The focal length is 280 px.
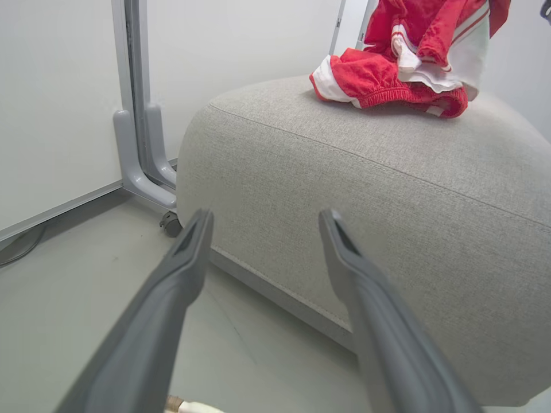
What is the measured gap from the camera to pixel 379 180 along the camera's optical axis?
29.2 cm

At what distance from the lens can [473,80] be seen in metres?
0.34

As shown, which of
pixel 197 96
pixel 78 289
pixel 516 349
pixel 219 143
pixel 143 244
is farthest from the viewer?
pixel 197 96

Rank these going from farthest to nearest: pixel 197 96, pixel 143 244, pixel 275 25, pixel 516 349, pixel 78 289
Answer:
pixel 275 25, pixel 197 96, pixel 143 244, pixel 78 289, pixel 516 349

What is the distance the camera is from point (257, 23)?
848 mm

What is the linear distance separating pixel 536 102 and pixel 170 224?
4.620ft

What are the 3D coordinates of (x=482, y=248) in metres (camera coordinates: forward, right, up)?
(0.256, 0.193, -0.039)

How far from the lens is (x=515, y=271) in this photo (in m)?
0.25

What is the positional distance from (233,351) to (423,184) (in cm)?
37.5

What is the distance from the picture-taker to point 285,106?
0.37 m

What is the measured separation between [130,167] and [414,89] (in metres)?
0.61

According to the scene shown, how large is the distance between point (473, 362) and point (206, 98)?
0.81 m

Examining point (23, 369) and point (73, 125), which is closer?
point (23, 369)

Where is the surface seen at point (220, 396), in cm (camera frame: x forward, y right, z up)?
(39.8, -7.7, -27.0)

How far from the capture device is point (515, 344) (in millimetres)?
266

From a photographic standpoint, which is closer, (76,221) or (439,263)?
(439,263)

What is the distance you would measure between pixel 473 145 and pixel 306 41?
1.07 m

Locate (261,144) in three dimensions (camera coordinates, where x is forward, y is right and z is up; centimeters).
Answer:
(34.7, -1.6, 7.8)

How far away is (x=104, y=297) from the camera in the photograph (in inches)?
19.47

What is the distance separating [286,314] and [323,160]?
0.32 m

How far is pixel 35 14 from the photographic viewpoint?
1.283 feet

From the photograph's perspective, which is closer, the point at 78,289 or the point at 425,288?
the point at 425,288

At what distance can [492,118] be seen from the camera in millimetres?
422
